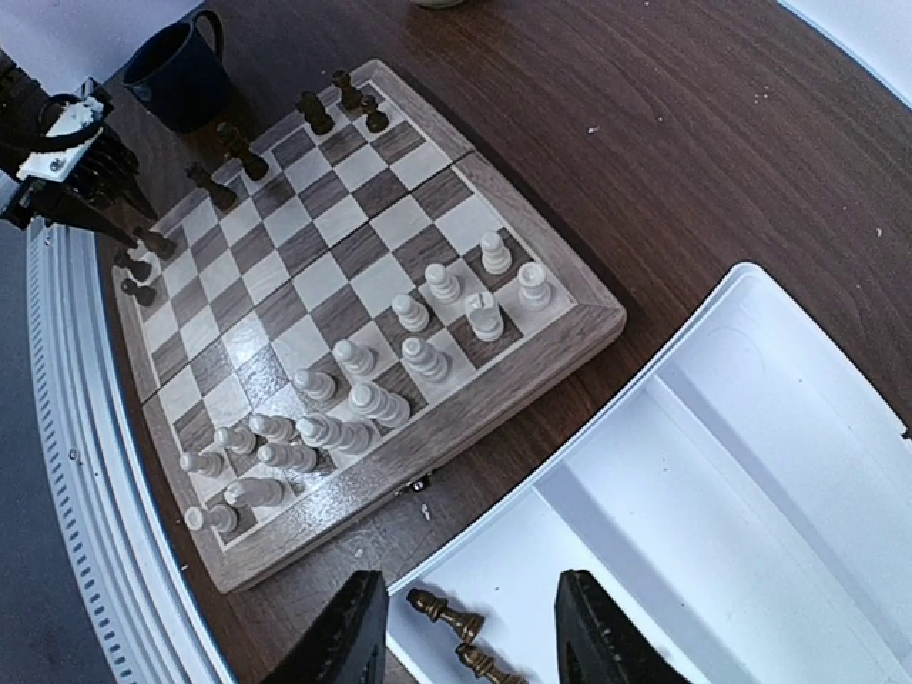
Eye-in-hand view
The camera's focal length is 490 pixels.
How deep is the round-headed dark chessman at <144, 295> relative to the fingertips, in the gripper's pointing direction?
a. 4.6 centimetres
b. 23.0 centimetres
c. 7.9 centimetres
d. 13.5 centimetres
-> b.
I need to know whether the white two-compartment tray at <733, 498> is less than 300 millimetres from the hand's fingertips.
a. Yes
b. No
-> a.
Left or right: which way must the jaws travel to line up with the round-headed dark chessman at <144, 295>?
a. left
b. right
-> a.
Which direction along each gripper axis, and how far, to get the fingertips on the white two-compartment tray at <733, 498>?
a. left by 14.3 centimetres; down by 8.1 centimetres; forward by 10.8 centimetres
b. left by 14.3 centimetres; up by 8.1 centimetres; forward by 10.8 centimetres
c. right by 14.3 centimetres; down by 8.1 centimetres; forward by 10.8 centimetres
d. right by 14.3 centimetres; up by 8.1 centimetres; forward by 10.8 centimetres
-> c.
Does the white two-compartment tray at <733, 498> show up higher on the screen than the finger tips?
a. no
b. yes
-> b.
